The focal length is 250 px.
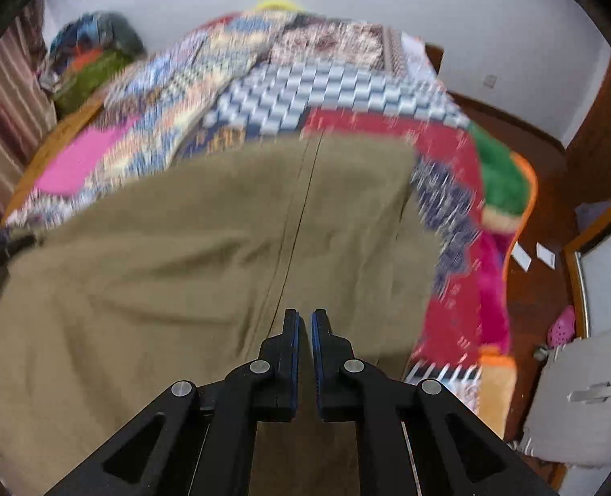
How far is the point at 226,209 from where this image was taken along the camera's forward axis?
6.13 inches

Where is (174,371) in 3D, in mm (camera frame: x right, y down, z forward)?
(-79, 74, 123)

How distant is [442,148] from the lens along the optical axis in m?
0.196

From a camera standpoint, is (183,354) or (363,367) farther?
(183,354)

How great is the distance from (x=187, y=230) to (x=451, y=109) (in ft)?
1.000

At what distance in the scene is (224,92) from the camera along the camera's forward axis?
23.6cm

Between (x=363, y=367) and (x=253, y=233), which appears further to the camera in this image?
(x=253, y=233)

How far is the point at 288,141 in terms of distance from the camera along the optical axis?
0.173 metres

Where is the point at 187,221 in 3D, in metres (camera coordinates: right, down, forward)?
(-0.080, -0.018, 0.155)

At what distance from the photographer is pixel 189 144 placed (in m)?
0.202

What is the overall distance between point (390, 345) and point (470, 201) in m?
0.145

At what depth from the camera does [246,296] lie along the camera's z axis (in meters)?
0.136

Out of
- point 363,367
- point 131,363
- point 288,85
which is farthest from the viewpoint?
point 288,85

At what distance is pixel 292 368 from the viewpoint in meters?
0.078

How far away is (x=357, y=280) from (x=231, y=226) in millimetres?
84

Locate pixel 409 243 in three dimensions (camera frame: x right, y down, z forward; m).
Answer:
(0.068, -0.003, 0.156)

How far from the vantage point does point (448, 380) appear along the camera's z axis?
0.124m

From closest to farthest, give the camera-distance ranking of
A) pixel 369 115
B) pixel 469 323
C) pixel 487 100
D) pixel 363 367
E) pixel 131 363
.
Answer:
1. pixel 363 367
2. pixel 131 363
3. pixel 469 323
4. pixel 369 115
5. pixel 487 100

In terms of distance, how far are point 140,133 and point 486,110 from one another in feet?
5.930

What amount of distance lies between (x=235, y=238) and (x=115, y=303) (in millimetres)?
104

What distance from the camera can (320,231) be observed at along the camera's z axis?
148 millimetres

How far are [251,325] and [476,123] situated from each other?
5.306 feet

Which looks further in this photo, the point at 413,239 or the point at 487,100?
the point at 487,100
